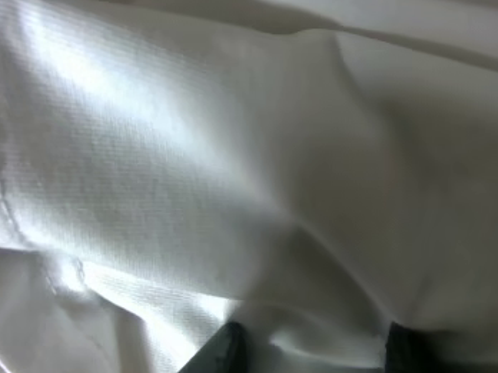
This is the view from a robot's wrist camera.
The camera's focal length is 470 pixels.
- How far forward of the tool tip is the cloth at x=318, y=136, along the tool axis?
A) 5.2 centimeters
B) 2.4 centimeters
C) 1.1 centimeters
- C
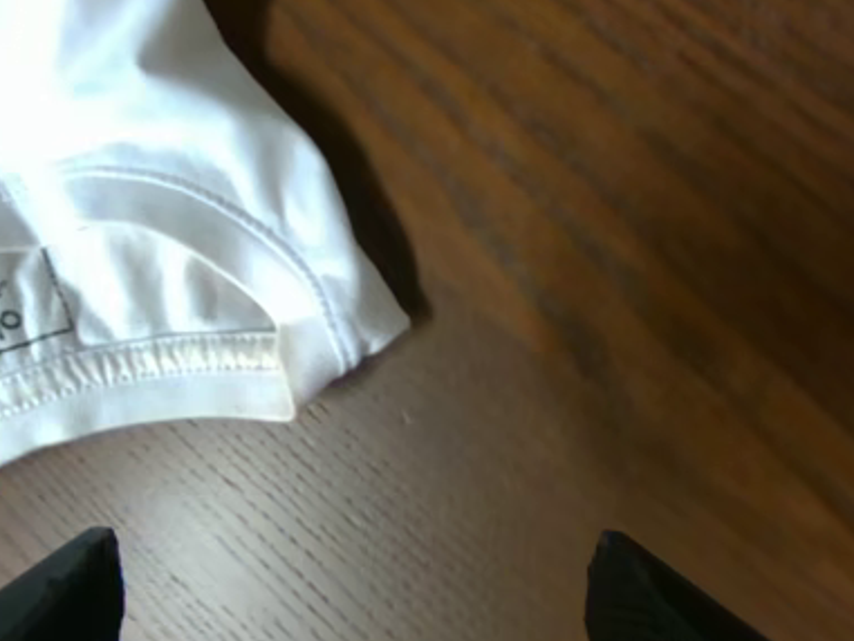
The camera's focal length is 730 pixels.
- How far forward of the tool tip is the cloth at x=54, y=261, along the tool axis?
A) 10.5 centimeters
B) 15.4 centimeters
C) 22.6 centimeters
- A
